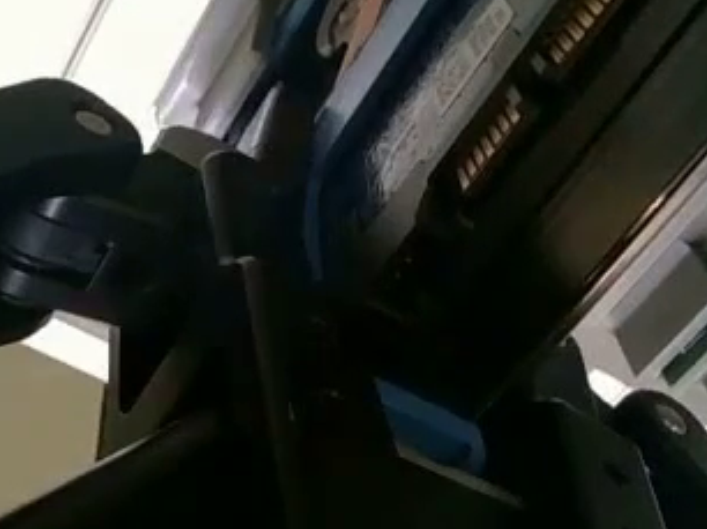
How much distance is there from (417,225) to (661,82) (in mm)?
30

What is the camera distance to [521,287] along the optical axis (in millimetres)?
100

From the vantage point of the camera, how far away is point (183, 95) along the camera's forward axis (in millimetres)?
237

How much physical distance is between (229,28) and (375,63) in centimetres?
10.8

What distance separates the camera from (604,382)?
0.287 metres

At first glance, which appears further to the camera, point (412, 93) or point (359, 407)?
point (412, 93)

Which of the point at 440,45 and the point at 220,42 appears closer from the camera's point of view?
the point at 440,45

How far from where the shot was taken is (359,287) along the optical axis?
108mm

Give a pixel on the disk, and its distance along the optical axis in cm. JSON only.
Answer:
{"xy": [581, 10], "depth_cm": 9.5}

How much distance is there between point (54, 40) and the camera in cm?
23.0

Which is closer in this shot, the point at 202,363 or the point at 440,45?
the point at 202,363

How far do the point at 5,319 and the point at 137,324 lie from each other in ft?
0.047

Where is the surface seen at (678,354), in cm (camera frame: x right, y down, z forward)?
(8.9, 2.5, 25.5)

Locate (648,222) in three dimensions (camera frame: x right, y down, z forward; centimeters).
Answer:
(3.0, -0.4, 9.4)

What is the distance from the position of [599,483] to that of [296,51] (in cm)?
11.8

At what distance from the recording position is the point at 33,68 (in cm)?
23.4

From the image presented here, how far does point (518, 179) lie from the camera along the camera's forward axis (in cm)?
9.9

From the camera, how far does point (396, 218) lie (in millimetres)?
108
